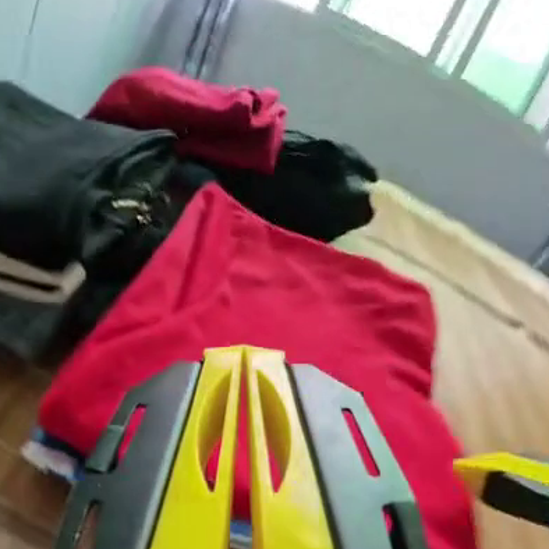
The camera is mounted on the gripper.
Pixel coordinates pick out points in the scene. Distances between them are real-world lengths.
Please compute the straight-line distance between pixel (77,243) and pixel (379,488). 25.9 centimetres.
Please compute the straight-line distance between pixel (386,500) and pixel (478,183). 271.7 centimetres.
Please compute the straight-line distance between pixel (188,25) and pixel (484,123). 189.4 centimetres.
How far is pixel (379,488) from where the picture was taken? 7.3 centimetres.
Estimate the distance between the camera and pixel (478,183). 237.0 centimetres.
Camera-to-pixel (386,500) range? 7.0 centimetres.
